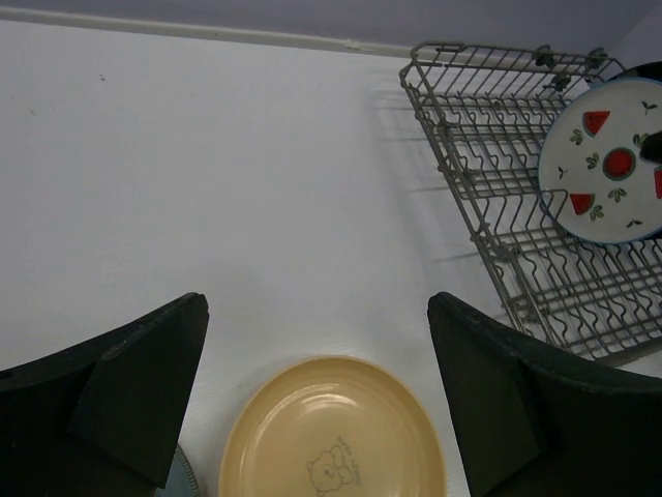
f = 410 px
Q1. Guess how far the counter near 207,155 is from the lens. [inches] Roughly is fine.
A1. 18

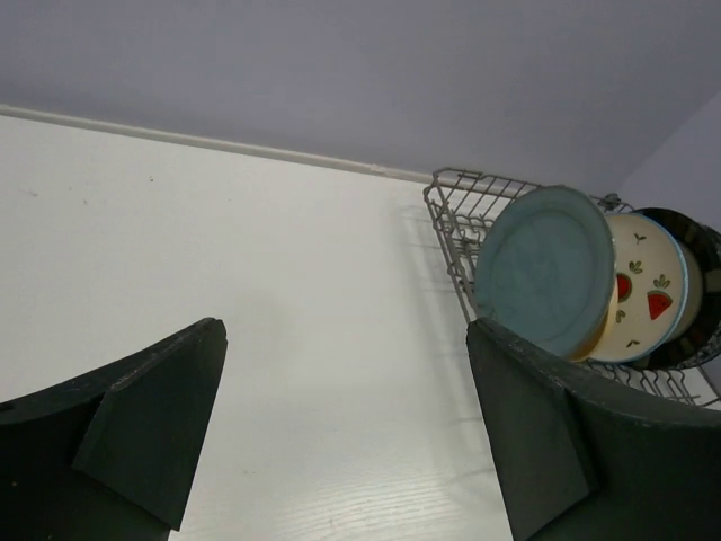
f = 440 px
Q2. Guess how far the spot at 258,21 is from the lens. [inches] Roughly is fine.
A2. 22

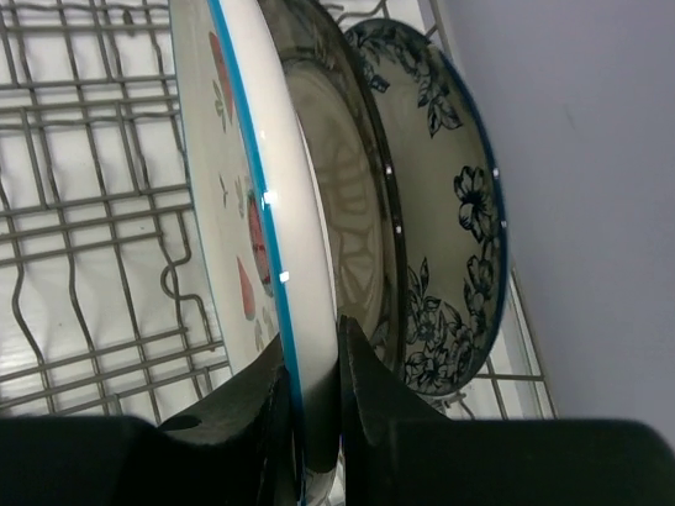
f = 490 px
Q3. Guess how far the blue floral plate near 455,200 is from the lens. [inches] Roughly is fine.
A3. 9

